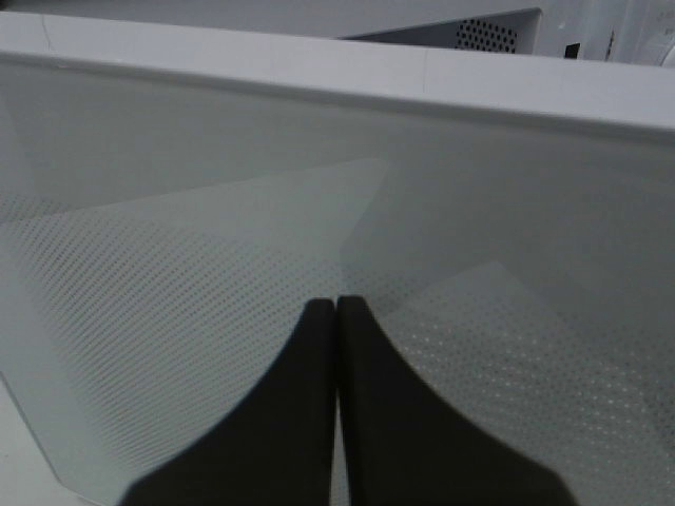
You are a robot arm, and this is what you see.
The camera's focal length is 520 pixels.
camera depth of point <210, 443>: 6.7 cm
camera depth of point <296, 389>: 8.1 cm
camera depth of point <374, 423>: 7.1 cm
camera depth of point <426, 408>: 7.5 cm
